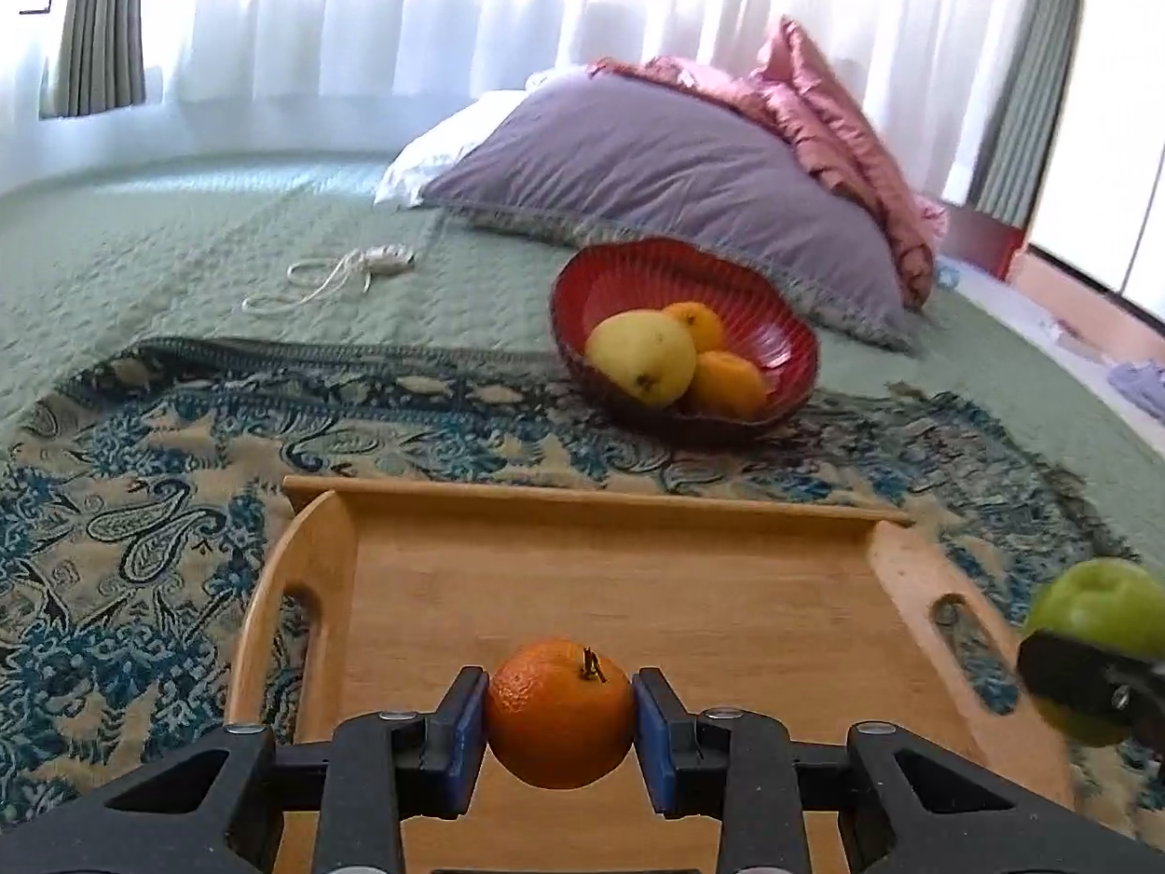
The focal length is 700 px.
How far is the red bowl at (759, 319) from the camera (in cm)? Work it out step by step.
Physical span ≈ 21.2 cm
Edges: (552, 292), (809, 394)
Apparent span = √((809 - 552)² + (394 - 292)²) = 277 px
Depth = focal length × physical span / apparent span = 700 × 21.2 / 277 = 53.6 cm
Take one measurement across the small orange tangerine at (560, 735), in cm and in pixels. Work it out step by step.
Physical span ≈ 3.2 cm
Edges: (560, 638), (560, 790)
Apparent span = 790 - 638 = 152 px
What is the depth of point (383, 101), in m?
1.297
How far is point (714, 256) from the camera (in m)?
0.583
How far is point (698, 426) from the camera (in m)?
0.469
